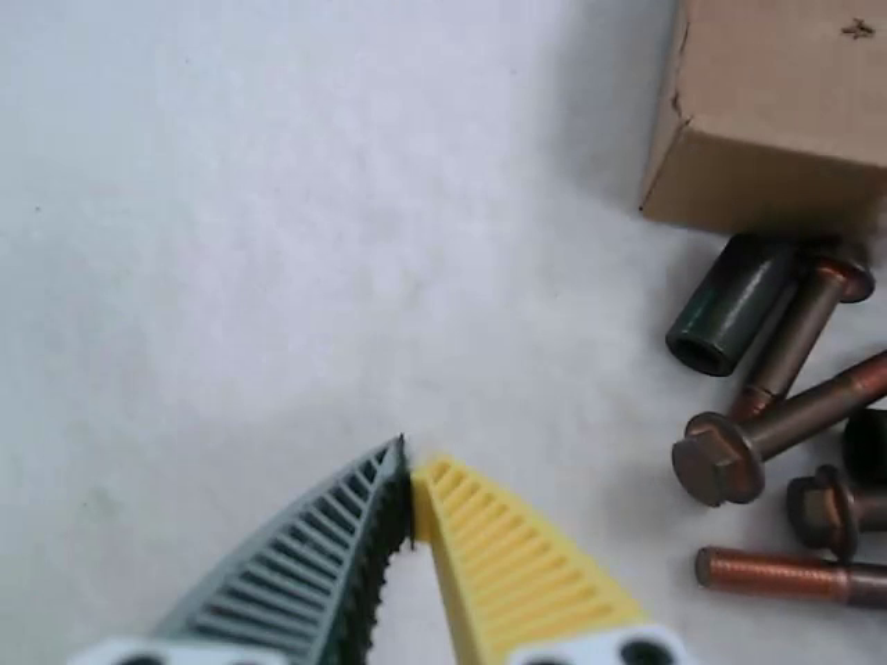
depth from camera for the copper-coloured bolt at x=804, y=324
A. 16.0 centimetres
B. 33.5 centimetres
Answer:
A
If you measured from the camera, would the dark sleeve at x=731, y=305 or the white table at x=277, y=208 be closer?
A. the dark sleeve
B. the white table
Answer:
A
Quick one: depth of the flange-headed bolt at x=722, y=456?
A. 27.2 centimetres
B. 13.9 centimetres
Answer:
B
